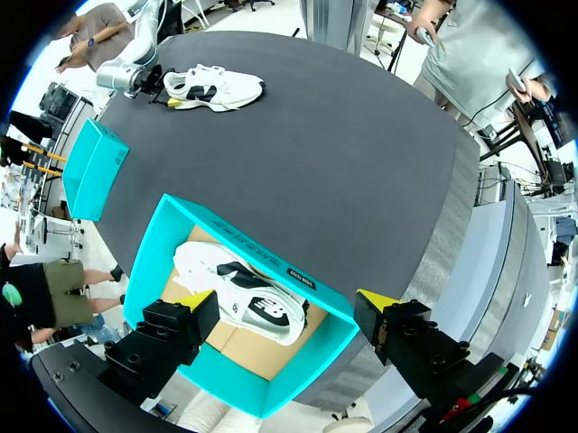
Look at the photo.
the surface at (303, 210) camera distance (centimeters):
39.1
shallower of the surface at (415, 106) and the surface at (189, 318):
surface at (189, 318)
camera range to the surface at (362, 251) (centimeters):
37.4
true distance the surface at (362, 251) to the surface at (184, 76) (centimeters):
64.6
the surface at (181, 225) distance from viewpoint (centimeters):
35.4
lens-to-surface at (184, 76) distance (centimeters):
35.9
